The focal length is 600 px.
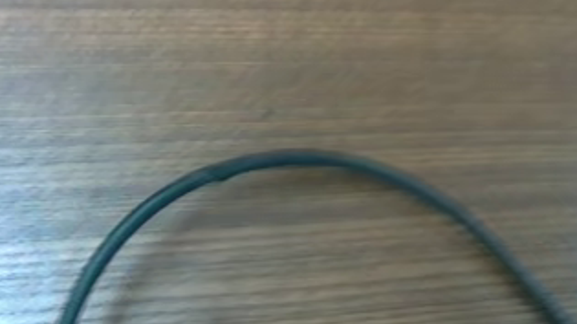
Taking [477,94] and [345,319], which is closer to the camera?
[345,319]

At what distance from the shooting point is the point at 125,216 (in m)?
0.170

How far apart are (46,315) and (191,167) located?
53 mm

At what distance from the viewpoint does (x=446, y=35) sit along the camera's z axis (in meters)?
0.191

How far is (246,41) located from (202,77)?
0.059 feet

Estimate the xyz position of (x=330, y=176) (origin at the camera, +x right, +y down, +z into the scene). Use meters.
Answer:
(0.013, 0.004, 0.175)

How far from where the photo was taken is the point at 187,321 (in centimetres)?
16.2

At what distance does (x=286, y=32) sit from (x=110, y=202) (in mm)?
73

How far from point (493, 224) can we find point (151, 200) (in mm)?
100

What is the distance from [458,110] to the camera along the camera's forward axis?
184mm

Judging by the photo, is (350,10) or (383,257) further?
(350,10)

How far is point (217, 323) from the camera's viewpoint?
0.162 meters

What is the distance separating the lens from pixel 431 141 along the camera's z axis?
0.180 meters

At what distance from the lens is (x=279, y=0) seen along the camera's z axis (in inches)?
7.54

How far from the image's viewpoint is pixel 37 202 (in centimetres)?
17.0

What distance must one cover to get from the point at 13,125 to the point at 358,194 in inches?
3.87

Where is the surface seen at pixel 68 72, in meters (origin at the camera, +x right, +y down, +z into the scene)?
(-0.063, -0.026, 0.181)

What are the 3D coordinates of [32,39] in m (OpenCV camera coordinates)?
(-0.074, -0.036, 0.184)

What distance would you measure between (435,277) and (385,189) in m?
0.029

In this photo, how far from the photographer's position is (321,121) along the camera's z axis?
180mm
